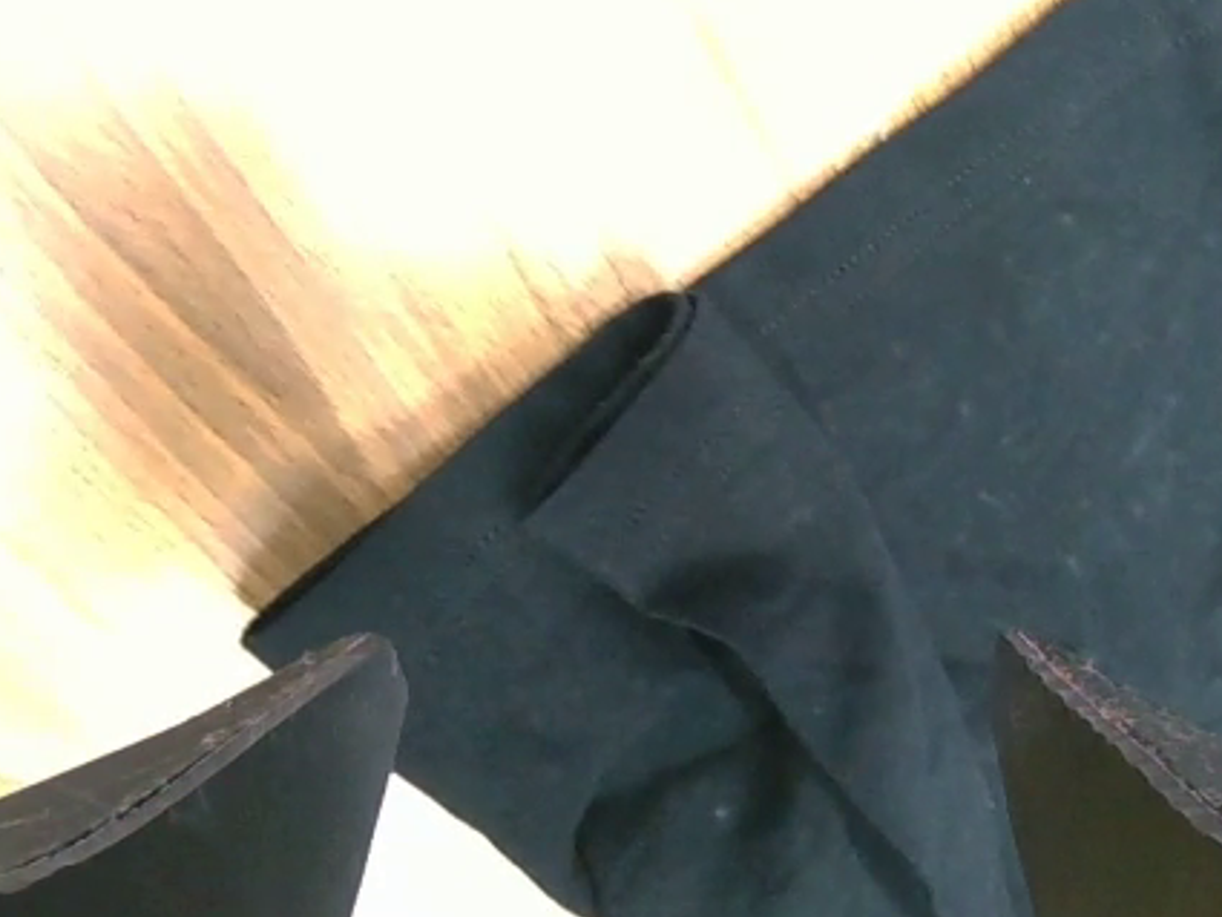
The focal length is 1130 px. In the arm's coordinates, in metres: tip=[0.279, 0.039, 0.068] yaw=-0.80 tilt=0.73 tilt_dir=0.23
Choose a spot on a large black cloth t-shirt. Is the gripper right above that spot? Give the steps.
Large black cloth t-shirt: pixel (1211, 360)
Where the gripper would land: (596, 568)
Error right in the image ~ 0.146 m
Error up in the image ~ 0.024 m
Image right, in the arm's axes = (cos(yaw), sin(yaw)) = (cos(-0.80), sin(-0.80)) = (0.697, -0.717)
Image up, in the arm's axes = (-sin(yaw), cos(yaw)) = (0.717, 0.697)
Move = error right * image right + error up * image up = 0.146 * (0.697, -0.717) + 0.024 * (0.717, 0.697) = (0.119, -0.088) m
Target = tip + move = (0.279, 0.039) + (0.119, -0.088) = (0.398, -0.049) m
Distance to move = sqrt(0.119**2 + (-0.088)**2) = 0.148 m
Lined up (within 0.02 m)? 0.148 >= 0.02, so no
